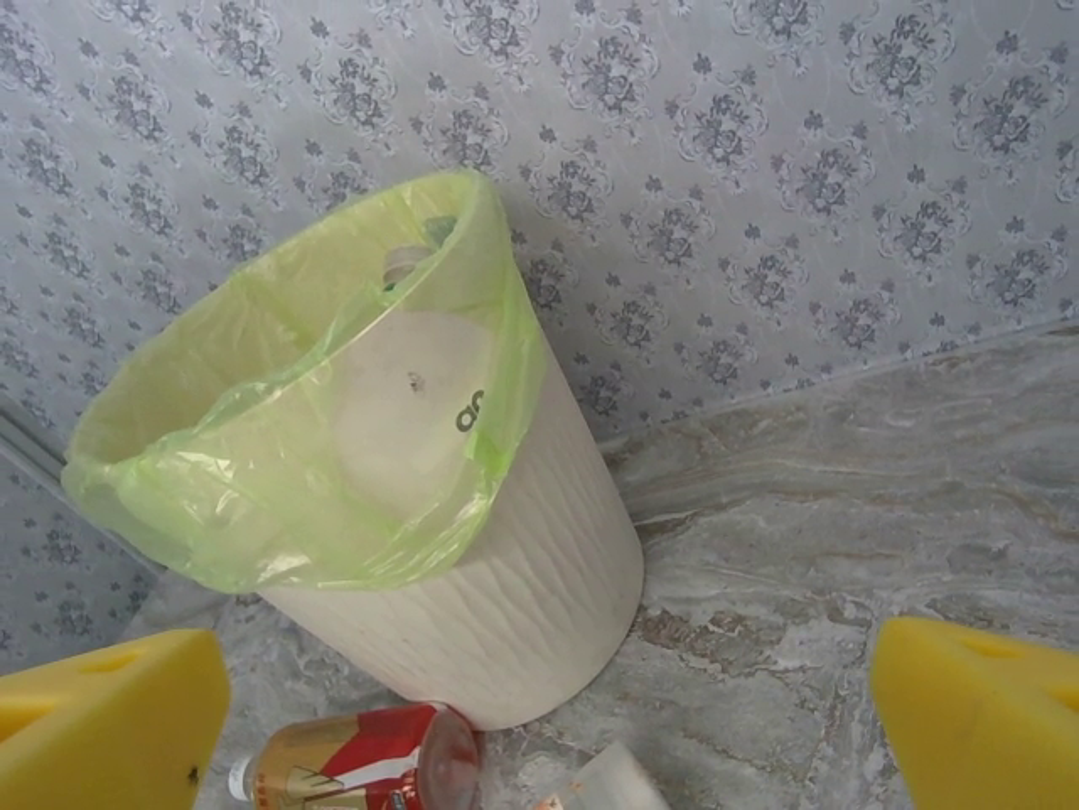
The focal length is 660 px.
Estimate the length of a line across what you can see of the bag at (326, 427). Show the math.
Physical size ≈ 22.3 cm
Endpoints: (134, 544), (529, 305)
Size in pixels = √((529 − 134)² + (544 − 305)²) = 462 px
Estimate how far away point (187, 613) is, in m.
0.73
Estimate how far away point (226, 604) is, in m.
0.71
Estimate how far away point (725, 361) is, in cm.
58.6
